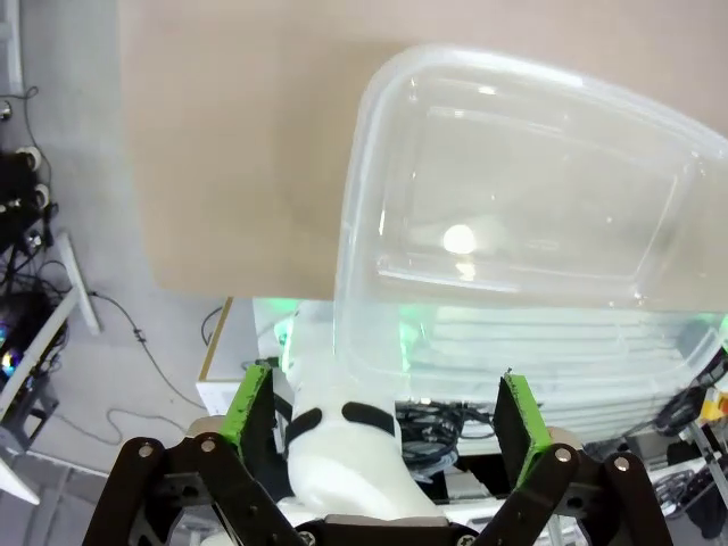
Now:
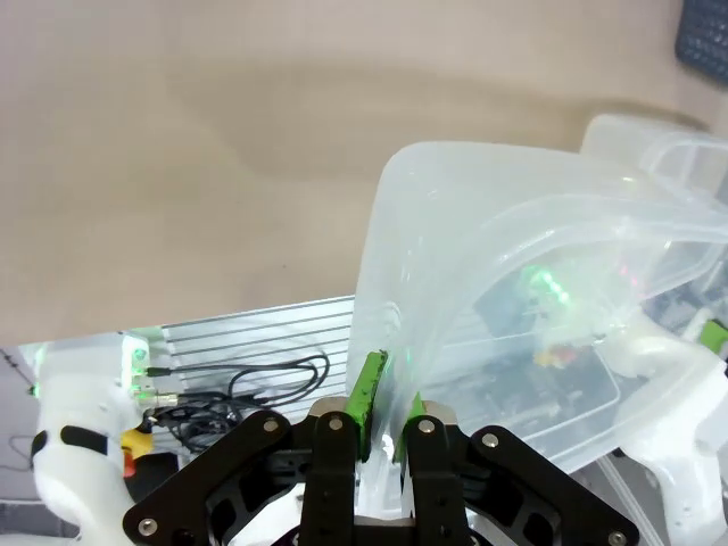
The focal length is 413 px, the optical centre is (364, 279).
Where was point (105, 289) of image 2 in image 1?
[487, 255]
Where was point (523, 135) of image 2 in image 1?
out of view
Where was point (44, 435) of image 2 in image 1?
[318, 412]
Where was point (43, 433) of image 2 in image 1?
[316, 411]
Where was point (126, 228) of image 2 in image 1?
[543, 198]
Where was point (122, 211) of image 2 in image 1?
[547, 180]
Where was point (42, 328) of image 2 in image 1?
[385, 283]
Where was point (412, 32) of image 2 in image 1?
out of view
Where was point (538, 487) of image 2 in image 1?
on the gripper
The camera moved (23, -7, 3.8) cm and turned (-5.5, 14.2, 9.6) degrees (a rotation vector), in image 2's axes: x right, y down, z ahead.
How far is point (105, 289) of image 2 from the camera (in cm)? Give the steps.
In image 1: (487, 255)
Lens distortion: too large to triangulate
Depth by eye ≈ 30.2 cm
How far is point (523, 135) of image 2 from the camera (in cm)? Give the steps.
In image 1: out of view, so can't triangulate
Depth by eye ≈ 34.4 cm
